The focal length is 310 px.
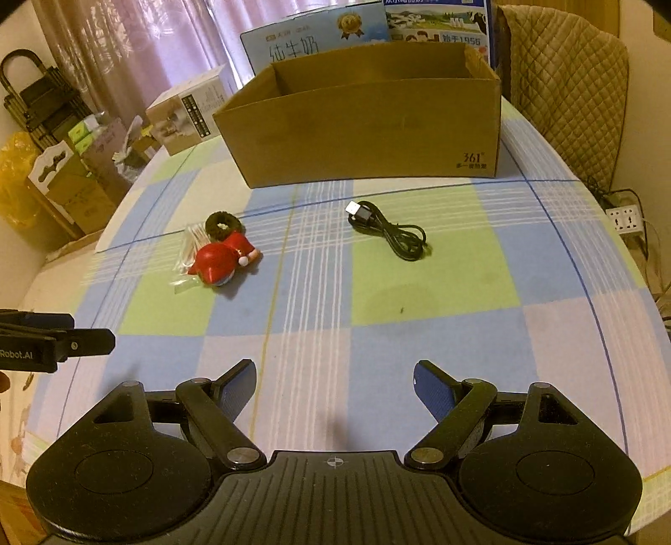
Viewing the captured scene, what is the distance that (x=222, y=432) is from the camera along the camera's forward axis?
0.213 feet

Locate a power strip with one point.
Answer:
[625,217]

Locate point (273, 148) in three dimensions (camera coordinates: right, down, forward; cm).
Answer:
(-7.6, -17.5, 35.6)

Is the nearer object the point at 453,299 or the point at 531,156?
the point at 453,299

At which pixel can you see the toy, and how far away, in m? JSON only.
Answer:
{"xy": [222, 259], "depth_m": 0.300}

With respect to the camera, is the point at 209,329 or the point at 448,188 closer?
the point at 209,329

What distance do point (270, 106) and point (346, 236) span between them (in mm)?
173

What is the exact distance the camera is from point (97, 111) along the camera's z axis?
1260 mm

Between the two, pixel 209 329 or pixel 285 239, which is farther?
pixel 285 239

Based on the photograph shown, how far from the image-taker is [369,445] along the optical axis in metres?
0.20

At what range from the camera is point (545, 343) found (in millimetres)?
208

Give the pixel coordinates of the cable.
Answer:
[388,231]

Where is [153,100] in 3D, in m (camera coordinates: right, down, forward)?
(-0.997, -1.041, 1.276)

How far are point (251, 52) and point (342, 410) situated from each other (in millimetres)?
602

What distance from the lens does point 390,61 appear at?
0.40m

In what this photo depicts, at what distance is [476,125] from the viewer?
0.28 m

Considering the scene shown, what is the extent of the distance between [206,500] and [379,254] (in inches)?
10.83

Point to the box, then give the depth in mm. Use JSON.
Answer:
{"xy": [364, 130], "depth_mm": 315}

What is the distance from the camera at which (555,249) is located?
0.25 meters

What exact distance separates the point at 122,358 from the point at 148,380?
0.202ft

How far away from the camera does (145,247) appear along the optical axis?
1.353ft
